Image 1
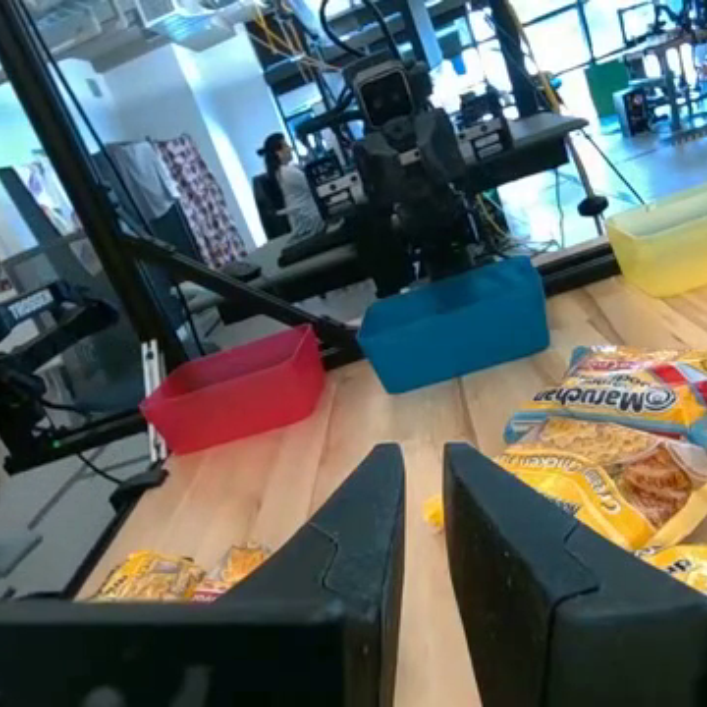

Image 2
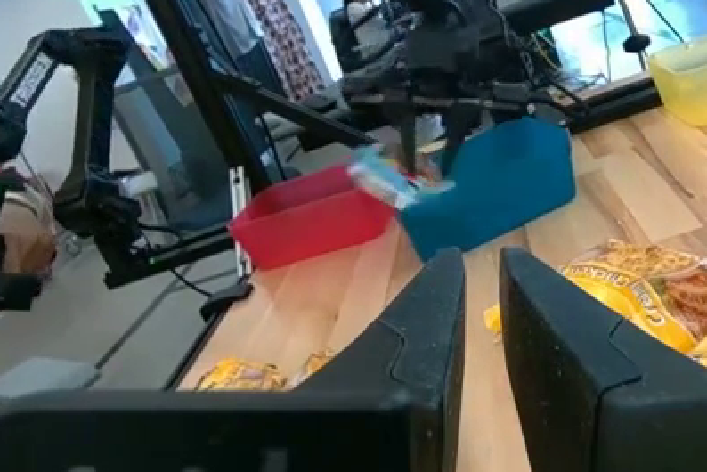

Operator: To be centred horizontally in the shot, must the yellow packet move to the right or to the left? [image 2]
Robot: left
